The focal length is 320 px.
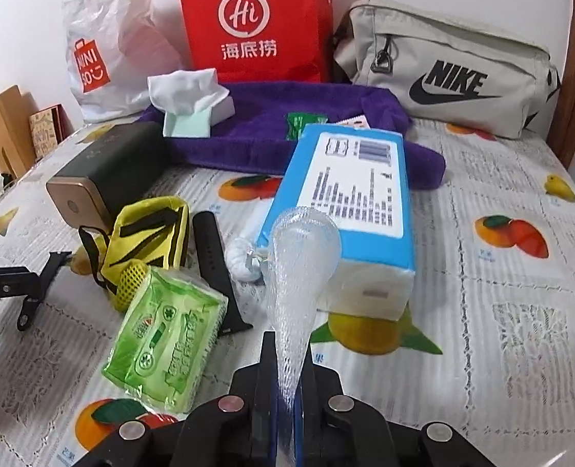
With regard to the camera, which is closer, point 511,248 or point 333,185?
point 333,185

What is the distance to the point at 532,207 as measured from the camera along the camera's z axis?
27.0 centimetres

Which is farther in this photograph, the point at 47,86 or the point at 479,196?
the point at 47,86

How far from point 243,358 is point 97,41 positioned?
1.741ft

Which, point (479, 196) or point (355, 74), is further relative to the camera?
point (355, 74)

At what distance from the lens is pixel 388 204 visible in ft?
0.612

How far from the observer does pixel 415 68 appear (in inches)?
14.97

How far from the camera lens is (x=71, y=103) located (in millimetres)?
703

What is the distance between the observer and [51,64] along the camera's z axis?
621 millimetres

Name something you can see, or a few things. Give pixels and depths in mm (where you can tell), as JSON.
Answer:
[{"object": "purple towel", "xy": [262, 115], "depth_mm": 433}, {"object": "clear bubble-wrap bag", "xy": [299, 281]}]

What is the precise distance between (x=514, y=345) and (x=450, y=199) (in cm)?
16.1

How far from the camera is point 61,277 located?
9.19 inches

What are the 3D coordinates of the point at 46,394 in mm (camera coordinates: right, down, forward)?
(-173, 110, 154)

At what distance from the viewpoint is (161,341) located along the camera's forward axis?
150 mm

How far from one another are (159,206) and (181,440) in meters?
0.225

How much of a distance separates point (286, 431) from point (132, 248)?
0.662 feet

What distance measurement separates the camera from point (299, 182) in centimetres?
20.7

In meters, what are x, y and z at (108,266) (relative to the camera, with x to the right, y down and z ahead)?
(-0.140, 0.024, 0.218)
